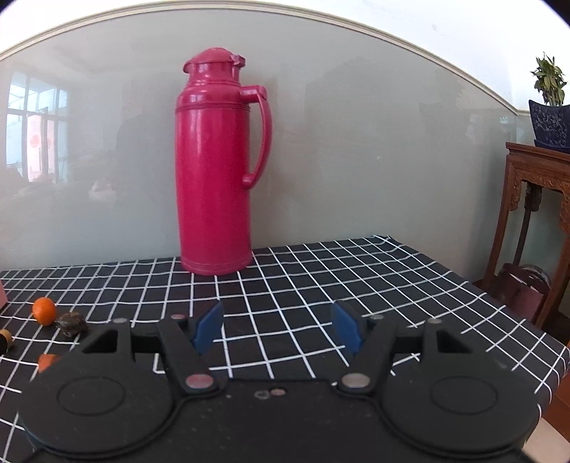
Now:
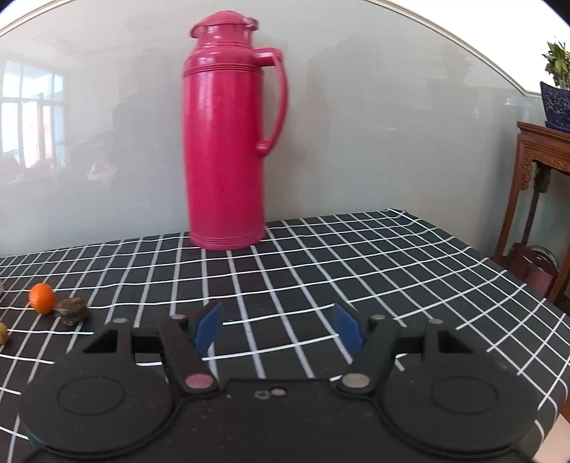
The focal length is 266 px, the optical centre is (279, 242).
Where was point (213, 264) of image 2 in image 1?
[200, 288]
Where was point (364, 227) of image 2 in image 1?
[346, 254]
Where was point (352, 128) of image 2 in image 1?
[337, 158]
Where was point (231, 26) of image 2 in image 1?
[219, 64]
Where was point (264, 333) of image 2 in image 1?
[242, 352]
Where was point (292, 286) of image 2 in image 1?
[271, 310]
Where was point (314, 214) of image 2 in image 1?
[300, 242]
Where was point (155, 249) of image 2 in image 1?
[149, 272]
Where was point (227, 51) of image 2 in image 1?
[215, 89]
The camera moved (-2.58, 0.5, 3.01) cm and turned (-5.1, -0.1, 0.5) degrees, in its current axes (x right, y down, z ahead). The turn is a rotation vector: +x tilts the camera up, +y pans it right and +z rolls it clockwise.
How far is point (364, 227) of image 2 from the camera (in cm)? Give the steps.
In image 1: (346, 254)
Lens distortion: small
Corrected for the turn = (346, 254) rotated by (5.1, 0.1, -0.5) degrees = (346, 230)
Shift in x = 346 - 364 = -18 px
Pixels from centre = 346 - 279 = 67 px
Depth = (focal length * move right - pixels from centre * move ahead) / shift = (266 * (-2.58) - 67 * 3.01) / (-18) = (-686.28 - 201.67) / (-18) = -887.95 / (-18) = 49.3 cm
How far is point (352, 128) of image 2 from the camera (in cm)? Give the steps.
In image 1: (337, 158)
Lens distortion: too large to triangulate
Estimated depth: about 52.0 cm
